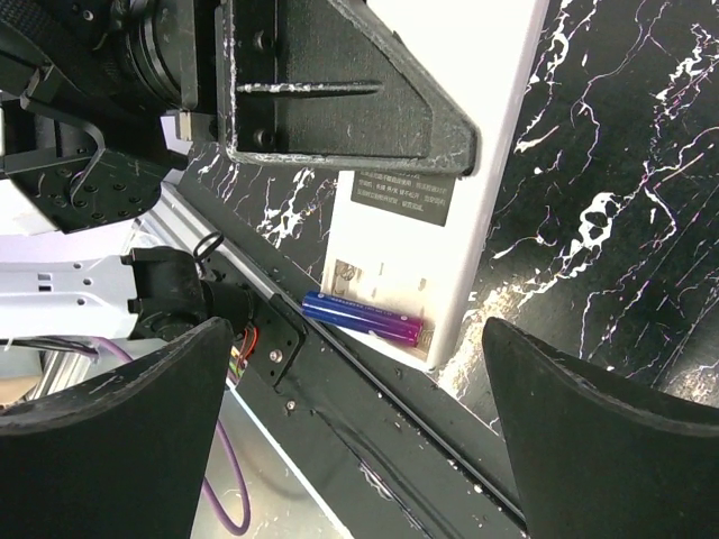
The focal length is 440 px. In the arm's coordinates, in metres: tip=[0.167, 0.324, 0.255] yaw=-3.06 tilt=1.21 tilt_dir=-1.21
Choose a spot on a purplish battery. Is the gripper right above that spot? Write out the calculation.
Purplish battery: pixel (361, 316)
Going straight down, the gripper lands at: (360, 331)
Error right in the image ~ 0.001 m
Error up in the image ~ 0.005 m
Image right, in the arm's axes = (cos(yaw), sin(yaw)) = (cos(-3.06), sin(-3.06)) = (-0.997, -0.082)
Image up, in the arm's axes = (-sin(yaw), cos(yaw)) = (0.082, -0.997)
Move = error right * image right + error up * image up = 0.001 * (-0.997, -0.082) + 0.005 * (0.082, -0.997) = (-0.001, -0.005) m
Goal = tip + move = (0.167, 0.324) + (-0.001, -0.005) = (0.166, 0.319) m
Distance to move = sqrt((-0.001)**2 + (-0.005)**2) = 0.005 m
Lined up (within 0.02 m)? 0.005 < 0.02, so yes
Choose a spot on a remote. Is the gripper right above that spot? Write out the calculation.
Remote: pixel (388, 264)
Going straight down, the gripper lands at: (360, 331)
Error right in the image ~ 0.014 m
Error up in the image ~ 0.021 m
Image right, in the arm's axes = (cos(yaw), sin(yaw)) = (cos(-3.06), sin(-3.06)) = (-0.997, -0.082)
Image up, in the arm's axes = (-sin(yaw), cos(yaw)) = (0.082, -0.997)
Move = error right * image right + error up * image up = 0.014 * (-0.997, -0.082) + 0.021 * (0.082, -0.997) = (-0.012, -0.022) m
Goal = tip + move = (0.167, 0.324) + (-0.012, -0.022) = (0.155, 0.302) m
Distance to move = sqrt((-0.012)**2 + (-0.022)**2) = 0.025 m
Lined up (within 0.02 m)? 0.025 >= 0.02, so no
